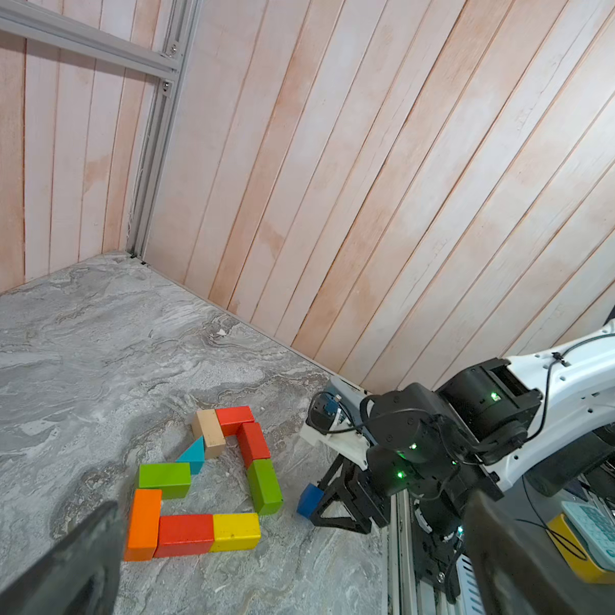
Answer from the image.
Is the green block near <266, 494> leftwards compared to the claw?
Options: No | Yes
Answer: Yes
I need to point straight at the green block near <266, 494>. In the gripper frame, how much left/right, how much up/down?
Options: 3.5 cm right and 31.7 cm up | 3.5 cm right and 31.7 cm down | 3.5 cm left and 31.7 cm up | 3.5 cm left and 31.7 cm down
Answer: 3.5 cm left and 31.7 cm down
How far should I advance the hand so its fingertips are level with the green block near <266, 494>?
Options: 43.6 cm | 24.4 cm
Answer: 24.4 cm
